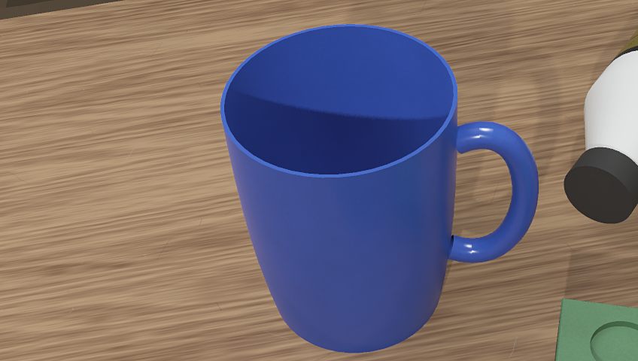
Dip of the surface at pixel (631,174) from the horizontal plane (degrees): 42
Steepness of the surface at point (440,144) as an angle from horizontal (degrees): 90
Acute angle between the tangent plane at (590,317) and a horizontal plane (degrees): 0
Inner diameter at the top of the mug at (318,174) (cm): 8.1
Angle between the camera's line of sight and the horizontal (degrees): 44
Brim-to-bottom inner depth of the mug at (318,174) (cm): 10.1
